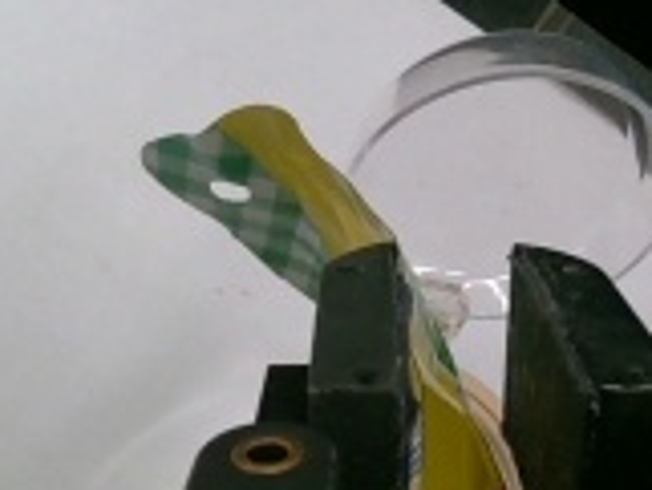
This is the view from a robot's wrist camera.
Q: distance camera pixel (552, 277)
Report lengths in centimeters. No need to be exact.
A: Depth: 10 cm.
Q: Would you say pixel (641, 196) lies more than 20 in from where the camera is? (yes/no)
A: no
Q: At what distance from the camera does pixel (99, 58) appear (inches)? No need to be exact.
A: 15 in.
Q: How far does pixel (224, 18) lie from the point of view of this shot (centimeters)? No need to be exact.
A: About 42 cm.
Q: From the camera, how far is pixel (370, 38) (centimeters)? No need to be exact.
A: Somewhere near 44 cm.
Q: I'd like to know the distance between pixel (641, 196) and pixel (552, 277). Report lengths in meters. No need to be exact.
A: Looks like 0.12 m.
